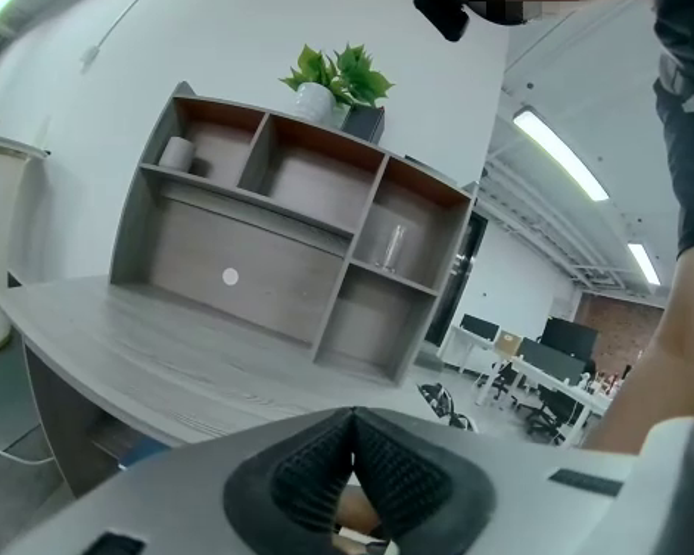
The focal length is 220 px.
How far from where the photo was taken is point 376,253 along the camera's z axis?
2.127 feet

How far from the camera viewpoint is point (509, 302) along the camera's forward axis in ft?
10.988

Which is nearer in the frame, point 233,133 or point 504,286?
point 233,133

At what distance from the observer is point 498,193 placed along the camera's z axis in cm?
278.7

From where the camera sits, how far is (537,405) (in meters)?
2.540

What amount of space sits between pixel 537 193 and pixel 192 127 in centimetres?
335.2

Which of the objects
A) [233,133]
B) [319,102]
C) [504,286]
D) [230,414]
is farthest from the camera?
[504,286]

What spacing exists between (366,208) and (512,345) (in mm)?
2604

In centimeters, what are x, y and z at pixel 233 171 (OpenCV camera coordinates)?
(-33.3, -31.9, 59.5)

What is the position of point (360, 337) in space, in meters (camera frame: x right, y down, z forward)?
(0.040, 0.184, 0.657)

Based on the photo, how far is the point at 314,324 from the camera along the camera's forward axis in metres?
0.642

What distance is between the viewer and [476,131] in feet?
2.138

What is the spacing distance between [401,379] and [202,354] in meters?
0.482

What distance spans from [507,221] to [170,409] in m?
4.108

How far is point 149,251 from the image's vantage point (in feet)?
1.858

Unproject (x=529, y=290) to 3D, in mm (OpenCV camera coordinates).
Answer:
(3319, 172, 3363)

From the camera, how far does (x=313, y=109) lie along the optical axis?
18.86 inches

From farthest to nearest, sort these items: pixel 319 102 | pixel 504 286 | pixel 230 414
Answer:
pixel 504 286
pixel 319 102
pixel 230 414

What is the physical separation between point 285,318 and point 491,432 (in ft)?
7.795

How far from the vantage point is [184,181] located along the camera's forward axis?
0.507 meters

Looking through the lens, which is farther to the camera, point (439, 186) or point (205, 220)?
point (205, 220)

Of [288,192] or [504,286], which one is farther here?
[504,286]

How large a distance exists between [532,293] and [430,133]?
13.850ft
